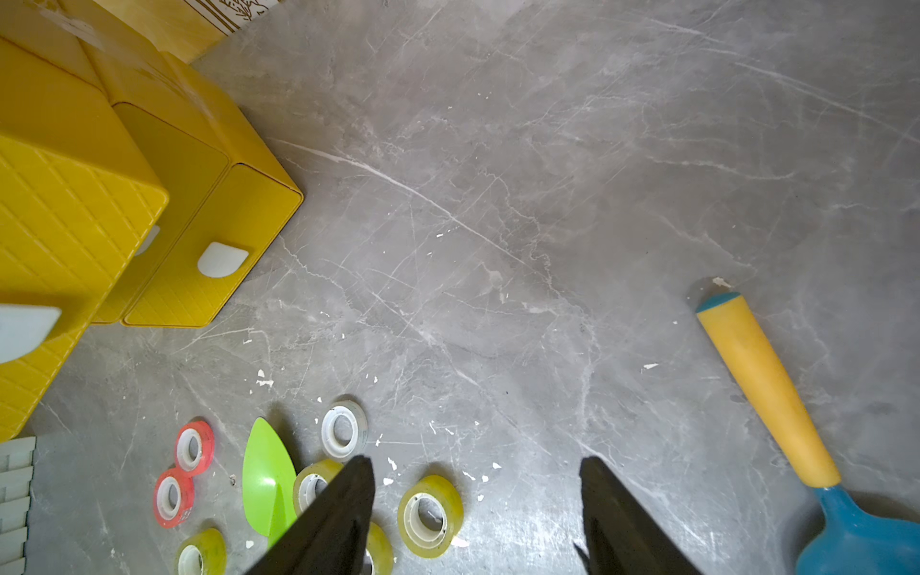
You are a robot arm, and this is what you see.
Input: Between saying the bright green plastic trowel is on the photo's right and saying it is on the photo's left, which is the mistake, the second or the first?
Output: The first
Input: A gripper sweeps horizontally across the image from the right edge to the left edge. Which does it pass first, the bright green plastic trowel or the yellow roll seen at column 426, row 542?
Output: The yellow roll
